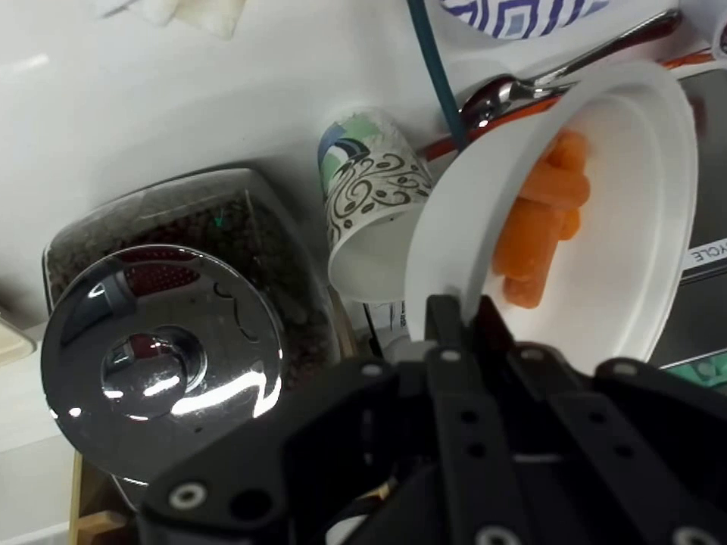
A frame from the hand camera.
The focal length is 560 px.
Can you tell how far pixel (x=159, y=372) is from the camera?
Pixel (x=159, y=372) lies at roughly 28.6 cm from the camera.
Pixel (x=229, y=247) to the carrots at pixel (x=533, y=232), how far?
Measured point to point, pixel (x=229, y=247) and the carrots at pixel (x=533, y=232) are 17.2 cm apart.
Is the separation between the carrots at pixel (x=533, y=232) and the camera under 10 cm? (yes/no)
no
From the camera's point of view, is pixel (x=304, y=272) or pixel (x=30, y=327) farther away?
Between pixel (x=30, y=327) and pixel (x=304, y=272), the greater distance from the camera belongs to pixel (x=30, y=327).
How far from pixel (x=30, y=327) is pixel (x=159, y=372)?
The actual distance between pixel (x=159, y=372) and pixel (x=30, y=327) is close to 26.1 cm.
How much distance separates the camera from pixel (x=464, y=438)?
From where the picture was taken, pixel (x=464, y=438) is about 9.2 cm away.
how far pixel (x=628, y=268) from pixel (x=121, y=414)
distance from pixel (x=628, y=268) to pixel (x=121, y=414) is roughly 25.6 cm
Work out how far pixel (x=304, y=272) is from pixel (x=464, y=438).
The distance separating pixel (x=304, y=272) and pixel (x=464, y=438) is roughly 28.0 cm.
